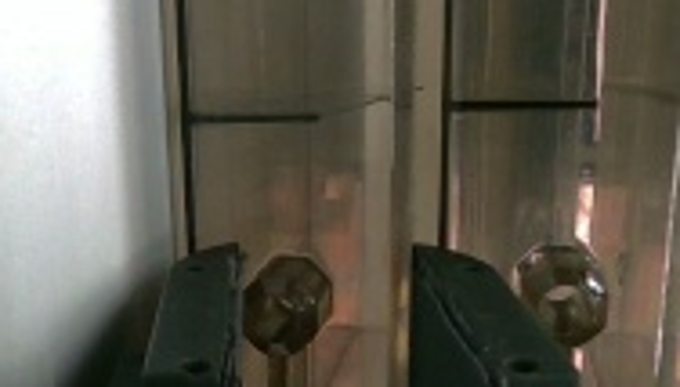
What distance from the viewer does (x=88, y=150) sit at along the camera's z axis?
86mm

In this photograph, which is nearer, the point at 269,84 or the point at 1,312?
the point at 1,312

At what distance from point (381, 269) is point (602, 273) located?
1.09 inches

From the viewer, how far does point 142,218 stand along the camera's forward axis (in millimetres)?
96

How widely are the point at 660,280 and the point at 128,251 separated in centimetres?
6.6

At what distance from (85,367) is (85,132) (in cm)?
2.6

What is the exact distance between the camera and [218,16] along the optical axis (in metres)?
0.093

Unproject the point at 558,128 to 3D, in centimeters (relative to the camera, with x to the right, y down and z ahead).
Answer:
(2.7, -0.8, 10.3)

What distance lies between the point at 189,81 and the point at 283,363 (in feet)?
0.116

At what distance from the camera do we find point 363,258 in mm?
96

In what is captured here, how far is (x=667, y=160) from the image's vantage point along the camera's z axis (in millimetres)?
101

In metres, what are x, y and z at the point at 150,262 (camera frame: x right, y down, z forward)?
(-0.022, 0.008, 0.090)

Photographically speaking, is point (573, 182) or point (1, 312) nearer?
point (1, 312)

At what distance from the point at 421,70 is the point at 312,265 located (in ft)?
0.085

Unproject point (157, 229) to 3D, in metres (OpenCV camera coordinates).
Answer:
(-0.022, 0.004, 0.092)

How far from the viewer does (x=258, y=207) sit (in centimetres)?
9.6

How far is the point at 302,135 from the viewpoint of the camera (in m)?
0.094

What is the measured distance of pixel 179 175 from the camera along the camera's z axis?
0.310 ft

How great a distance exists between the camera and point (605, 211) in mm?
103

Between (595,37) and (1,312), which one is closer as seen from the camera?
(1,312)
